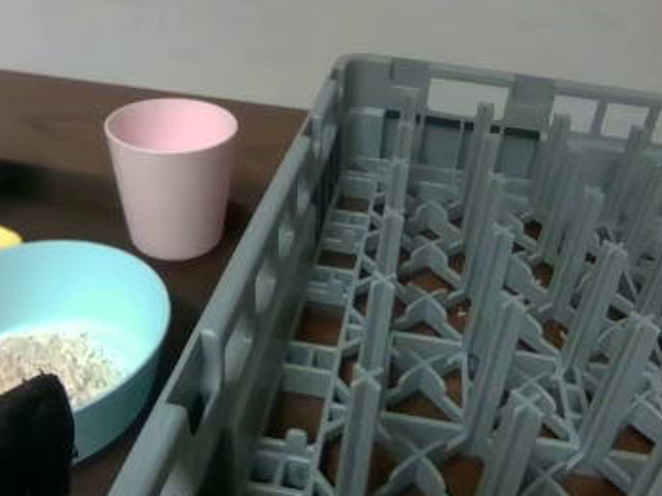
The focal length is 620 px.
Query: Would the bowl located at <69, 287> remain out ahead of the end effector after it moves 0.15 metres forward? (yes/no)
Result: Yes
Query: Camera view: the bowl located at <69, 287> left or right of the gripper?
Result: Left
